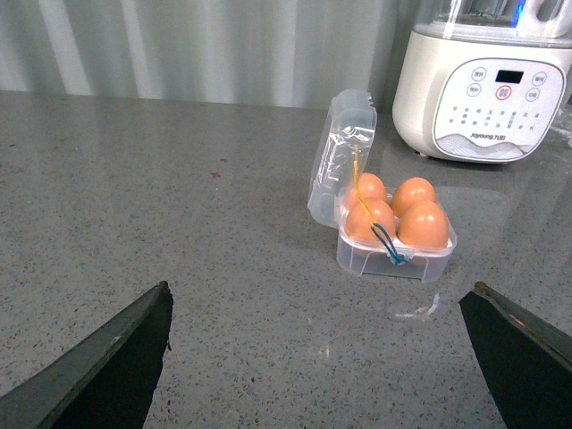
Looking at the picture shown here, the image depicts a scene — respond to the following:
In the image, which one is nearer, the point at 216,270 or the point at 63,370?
the point at 63,370

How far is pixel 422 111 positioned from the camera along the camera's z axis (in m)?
0.50

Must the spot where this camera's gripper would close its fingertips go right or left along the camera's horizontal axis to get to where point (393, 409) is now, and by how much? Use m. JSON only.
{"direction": "right", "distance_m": 0.057}

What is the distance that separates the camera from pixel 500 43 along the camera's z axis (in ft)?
1.43

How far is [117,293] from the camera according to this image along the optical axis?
0.28 meters

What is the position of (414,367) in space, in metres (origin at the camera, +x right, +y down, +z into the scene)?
(0.087, 0.100, 0.239)

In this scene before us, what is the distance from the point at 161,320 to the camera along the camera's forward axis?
0.09 meters

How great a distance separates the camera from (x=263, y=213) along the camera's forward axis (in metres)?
0.39

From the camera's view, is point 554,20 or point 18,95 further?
point 18,95

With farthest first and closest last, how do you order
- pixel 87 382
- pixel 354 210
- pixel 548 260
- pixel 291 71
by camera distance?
1. pixel 291 71
2. pixel 548 260
3. pixel 354 210
4. pixel 87 382

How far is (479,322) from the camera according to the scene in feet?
0.31

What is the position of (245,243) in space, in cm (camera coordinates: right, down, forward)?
(-3.9, 2.3, 34.6)

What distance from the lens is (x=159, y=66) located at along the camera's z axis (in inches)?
28.36

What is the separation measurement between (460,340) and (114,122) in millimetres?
617

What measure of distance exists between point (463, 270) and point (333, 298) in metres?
0.13

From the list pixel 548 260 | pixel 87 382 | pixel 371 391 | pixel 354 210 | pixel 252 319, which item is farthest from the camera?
pixel 548 260

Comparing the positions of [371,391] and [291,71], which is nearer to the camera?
[371,391]

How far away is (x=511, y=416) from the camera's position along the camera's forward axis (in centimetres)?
8.4

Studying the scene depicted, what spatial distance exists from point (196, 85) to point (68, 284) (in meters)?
0.56

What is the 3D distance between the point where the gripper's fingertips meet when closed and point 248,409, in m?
0.14

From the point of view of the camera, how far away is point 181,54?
2.317 ft

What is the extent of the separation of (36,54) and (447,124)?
0.79 meters

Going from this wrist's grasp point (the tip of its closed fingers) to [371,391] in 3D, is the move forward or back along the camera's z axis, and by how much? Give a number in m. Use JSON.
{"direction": "forward", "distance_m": 0.123}

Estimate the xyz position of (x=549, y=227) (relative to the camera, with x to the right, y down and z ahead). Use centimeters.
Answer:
(30.0, 0.8, 40.1)

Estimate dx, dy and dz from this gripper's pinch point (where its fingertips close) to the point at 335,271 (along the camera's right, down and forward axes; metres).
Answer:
(0.036, 0.024, 0.216)

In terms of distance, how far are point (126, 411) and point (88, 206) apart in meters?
0.36

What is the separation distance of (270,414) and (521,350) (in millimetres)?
166
